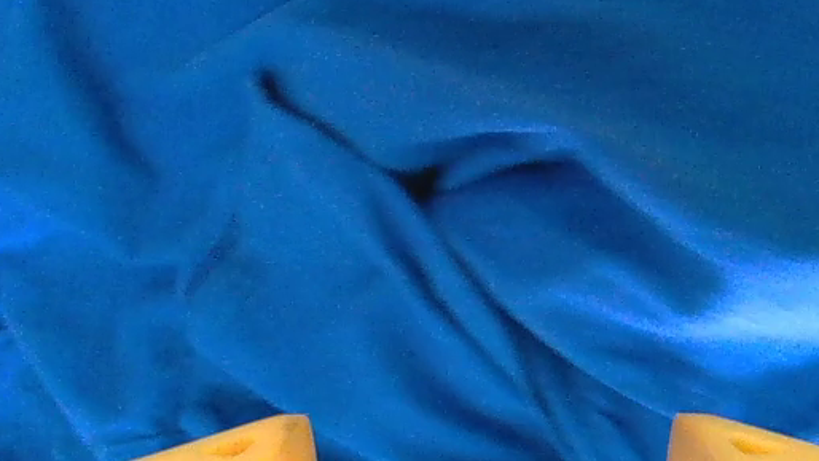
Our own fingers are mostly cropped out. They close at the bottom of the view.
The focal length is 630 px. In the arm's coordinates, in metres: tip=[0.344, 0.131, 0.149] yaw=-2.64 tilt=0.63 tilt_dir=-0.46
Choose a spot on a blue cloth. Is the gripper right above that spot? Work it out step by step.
Blue cloth: pixel (400, 131)
Where the gripper would land: (621, 343)
Offset right in the picture ≈ -0.069 m
Offset up in the picture ≈ 0.068 m
Picture right, in the arm's axes = (cos(yaw), sin(yaw)) = (cos(-2.64), sin(-2.64)) = (-0.877, -0.481)
Picture up, in the arm's axes = (-sin(yaw), cos(yaw)) = (0.481, -0.877)
Move = offset right × picture right + offset up × picture up = -0.069 × (-0.877, -0.481) + 0.068 × (0.481, -0.877) = (0.093, -0.026) m
Goal = tip + move = (0.344, 0.131) + (0.093, -0.026) = (0.437, 0.105) m
Length of the move = √(0.093² + (-0.026)²) = 0.097 m
Lined up (within 0.02 m)? 0.097 ≥ 0.02, so no
